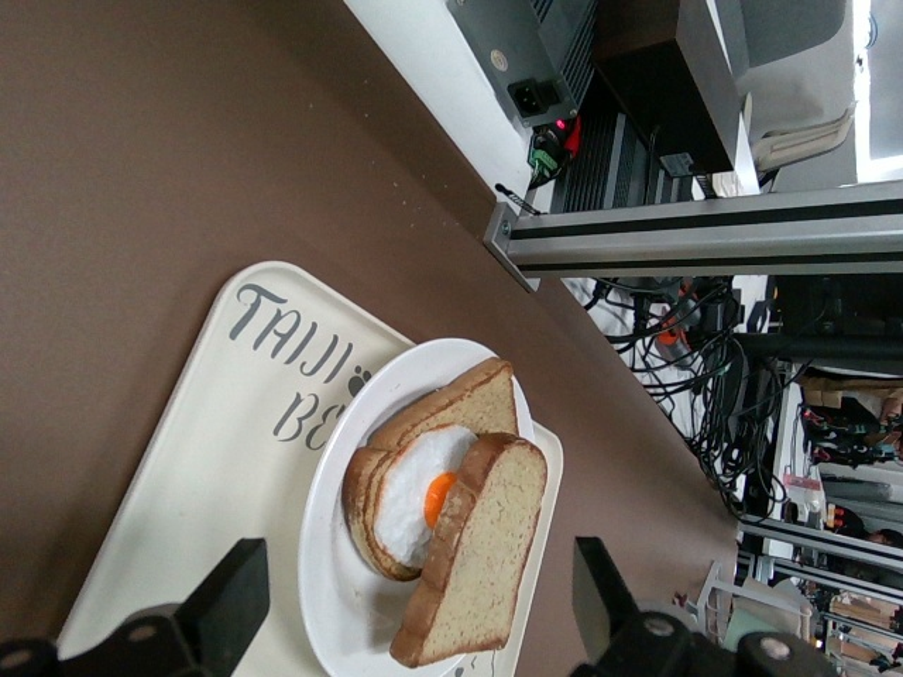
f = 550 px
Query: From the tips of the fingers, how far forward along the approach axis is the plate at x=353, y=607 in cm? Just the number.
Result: 16.5
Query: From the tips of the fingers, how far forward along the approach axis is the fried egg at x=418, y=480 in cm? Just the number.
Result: 16.2
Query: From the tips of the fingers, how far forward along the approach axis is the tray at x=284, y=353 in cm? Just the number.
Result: 13.3
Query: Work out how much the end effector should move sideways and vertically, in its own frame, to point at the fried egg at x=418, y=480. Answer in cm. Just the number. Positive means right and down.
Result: -1.3, +3.3
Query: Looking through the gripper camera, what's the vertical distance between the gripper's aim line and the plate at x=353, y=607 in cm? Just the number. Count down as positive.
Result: +11.6
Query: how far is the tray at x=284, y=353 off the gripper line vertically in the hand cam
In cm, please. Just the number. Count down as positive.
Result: -4.6
